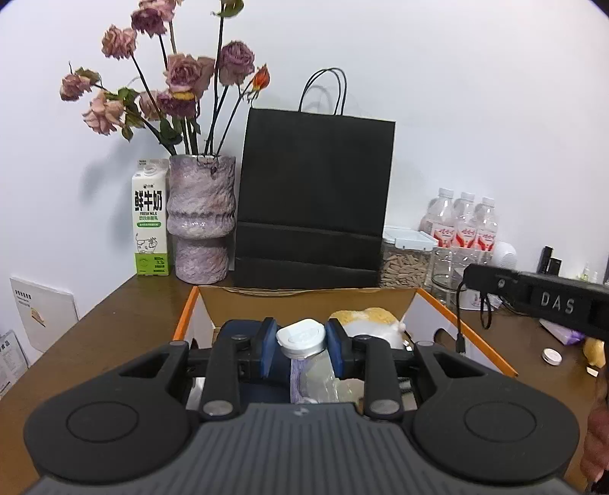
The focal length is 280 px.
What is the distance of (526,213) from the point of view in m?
0.571

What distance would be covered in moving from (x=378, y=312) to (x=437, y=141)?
41.2 centimetres

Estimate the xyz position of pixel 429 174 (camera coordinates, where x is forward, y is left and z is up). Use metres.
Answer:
(0.555, -0.276, 0.175)

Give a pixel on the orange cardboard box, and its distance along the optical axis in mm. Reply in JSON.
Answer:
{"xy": [468, 335], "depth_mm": 291}

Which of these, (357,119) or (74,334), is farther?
(357,119)

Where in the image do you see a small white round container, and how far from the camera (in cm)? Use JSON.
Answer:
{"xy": [300, 336], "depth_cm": 13.3}

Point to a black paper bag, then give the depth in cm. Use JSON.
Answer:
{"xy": [312, 198], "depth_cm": 47.0}

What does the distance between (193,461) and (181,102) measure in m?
0.422

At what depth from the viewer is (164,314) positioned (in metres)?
0.401

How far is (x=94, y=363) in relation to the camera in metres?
0.265

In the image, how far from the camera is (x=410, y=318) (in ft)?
1.328

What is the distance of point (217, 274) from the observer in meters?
0.525

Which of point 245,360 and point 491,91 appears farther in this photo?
point 491,91

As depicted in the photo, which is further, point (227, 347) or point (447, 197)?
point (447, 197)

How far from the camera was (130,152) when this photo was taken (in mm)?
544

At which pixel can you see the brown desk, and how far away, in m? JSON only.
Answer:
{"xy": [126, 316], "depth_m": 0.377}

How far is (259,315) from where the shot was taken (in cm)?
37.7

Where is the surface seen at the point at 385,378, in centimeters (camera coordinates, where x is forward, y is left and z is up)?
(7.3, -2.4, -3.5)

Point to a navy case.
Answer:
[243,331]

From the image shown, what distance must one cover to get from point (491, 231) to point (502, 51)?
0.477 metres

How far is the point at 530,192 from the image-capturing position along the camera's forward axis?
0.553 meters

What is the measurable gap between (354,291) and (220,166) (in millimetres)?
301
